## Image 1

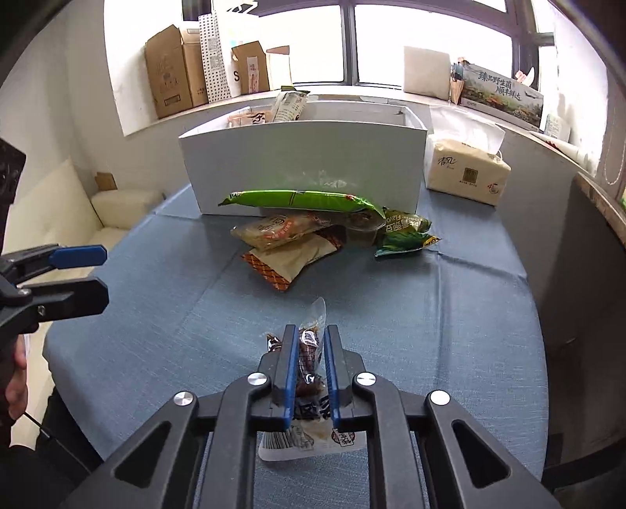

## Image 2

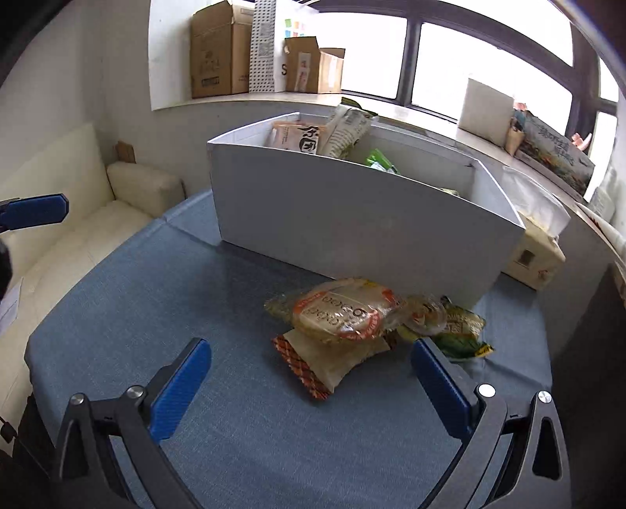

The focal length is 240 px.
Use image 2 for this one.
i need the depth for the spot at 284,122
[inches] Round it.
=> 11
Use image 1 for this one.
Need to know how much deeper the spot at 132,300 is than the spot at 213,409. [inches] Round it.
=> 6
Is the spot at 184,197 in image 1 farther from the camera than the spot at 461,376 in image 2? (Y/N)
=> Y.
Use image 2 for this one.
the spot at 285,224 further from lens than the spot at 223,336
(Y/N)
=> Y.
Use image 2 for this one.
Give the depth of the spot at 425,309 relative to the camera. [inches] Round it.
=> 7
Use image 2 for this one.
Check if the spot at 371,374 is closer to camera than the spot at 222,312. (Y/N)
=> Y.
